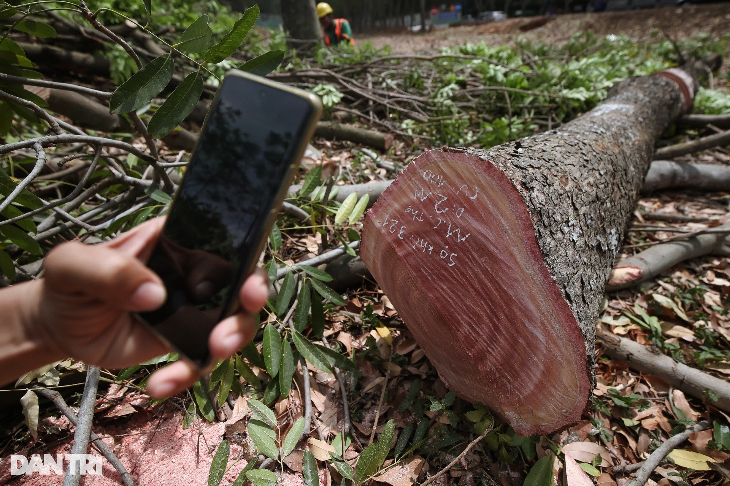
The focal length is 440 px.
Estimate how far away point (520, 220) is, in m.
0.288
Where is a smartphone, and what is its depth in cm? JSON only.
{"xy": [226, 206], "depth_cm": 22.7}
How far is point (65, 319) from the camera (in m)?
0.198
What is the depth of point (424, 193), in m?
0.336
